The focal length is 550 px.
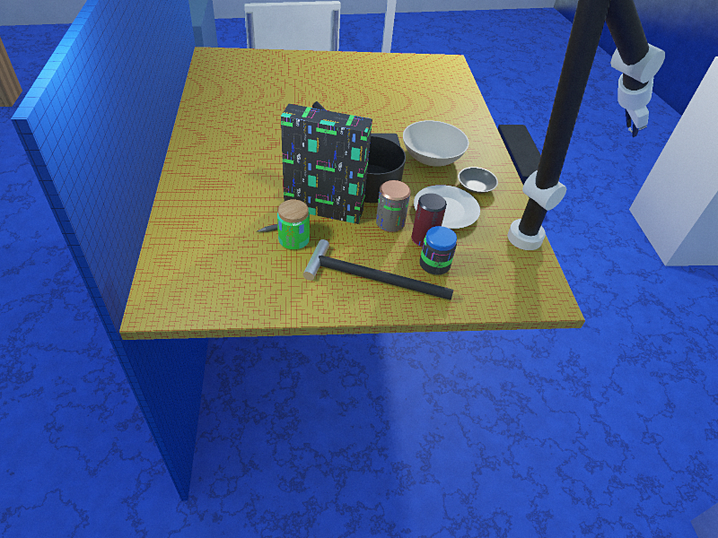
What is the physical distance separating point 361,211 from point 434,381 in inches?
38.53

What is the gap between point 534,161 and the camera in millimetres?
2670

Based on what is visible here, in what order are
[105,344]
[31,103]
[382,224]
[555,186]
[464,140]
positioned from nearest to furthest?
1. [31,103]
2. [555,186]
3. [382,224]
4. [464,140]
5. [105,344]

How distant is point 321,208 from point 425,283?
1.102 ft

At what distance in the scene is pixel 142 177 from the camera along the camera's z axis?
4.171 feet

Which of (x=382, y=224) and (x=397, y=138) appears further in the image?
(x=397, y=138)

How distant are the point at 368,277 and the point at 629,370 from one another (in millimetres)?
1496

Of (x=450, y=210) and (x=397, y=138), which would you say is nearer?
(x=450, y=210)

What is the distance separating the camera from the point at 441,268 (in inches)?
48.94

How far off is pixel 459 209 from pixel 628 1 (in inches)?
24.46

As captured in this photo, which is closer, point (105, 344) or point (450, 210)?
point (450, 210)

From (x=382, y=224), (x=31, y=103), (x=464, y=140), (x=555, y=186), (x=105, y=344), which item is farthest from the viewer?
(x=105, y=344)

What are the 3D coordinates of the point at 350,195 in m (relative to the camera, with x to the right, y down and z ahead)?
(-0.020, -0.175, 1.306)

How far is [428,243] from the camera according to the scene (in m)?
1.21

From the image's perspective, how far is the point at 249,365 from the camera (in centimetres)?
209.0

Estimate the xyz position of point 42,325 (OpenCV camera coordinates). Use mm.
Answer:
(-1247, 221, 2149)

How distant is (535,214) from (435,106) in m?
0.67

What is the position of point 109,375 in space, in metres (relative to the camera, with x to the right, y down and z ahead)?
(-0.922, 0.394, 2.019)

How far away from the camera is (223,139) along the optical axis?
5.167 feet

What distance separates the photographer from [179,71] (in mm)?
1683

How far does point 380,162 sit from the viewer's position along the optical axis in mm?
1523

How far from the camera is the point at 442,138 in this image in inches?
63.67

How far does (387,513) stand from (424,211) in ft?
3.44
